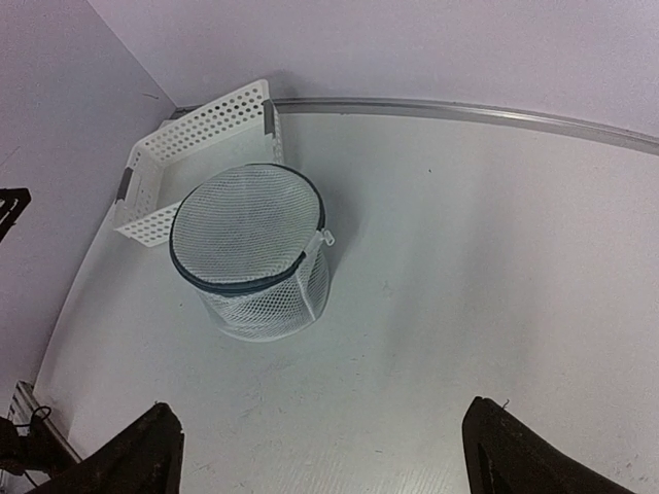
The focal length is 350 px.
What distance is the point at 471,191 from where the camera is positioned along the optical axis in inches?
16.28

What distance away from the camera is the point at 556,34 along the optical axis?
0.323m

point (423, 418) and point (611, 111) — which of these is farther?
point (611, 111)

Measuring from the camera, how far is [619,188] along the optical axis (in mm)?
339

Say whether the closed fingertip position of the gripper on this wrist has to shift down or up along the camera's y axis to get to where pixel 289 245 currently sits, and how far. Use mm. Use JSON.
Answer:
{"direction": "up", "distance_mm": 53}

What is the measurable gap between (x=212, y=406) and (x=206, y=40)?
24.00 inches

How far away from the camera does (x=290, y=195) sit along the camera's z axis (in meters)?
0.356

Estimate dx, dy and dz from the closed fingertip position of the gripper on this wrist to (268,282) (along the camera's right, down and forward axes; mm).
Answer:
(-47, -22, 205)

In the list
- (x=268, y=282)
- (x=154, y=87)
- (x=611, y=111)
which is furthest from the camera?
(x=154, y=87)

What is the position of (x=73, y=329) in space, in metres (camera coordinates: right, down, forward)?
(-0.487, 0.160, 0.563)

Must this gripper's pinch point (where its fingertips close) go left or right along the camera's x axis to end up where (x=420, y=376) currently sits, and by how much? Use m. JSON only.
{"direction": "right", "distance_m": 0.101}

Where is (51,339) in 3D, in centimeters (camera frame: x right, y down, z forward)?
(-57.1, 19.3, 58.0)

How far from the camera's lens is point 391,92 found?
53.9cm

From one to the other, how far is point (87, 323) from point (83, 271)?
0.130m

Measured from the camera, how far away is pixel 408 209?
0.434m

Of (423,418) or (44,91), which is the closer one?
(423,418)

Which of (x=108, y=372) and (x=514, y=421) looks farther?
(x=108, y=372)

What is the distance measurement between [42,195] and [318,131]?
55.1 cm

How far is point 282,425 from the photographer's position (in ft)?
1.203

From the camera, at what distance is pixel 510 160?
0.413 meters

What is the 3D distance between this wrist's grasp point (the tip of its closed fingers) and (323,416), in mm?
295

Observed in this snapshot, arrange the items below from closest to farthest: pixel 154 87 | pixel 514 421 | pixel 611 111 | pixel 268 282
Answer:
pixel 514 421, pixel 268 282, pixel 611 111, pixel 154 87

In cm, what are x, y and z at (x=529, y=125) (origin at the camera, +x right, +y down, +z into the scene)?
(29.9, -17.7, 43.1)

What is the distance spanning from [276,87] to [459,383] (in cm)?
58.4

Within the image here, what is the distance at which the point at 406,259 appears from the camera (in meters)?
0.406

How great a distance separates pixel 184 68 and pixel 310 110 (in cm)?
30.9

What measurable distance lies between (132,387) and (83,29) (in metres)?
0.701
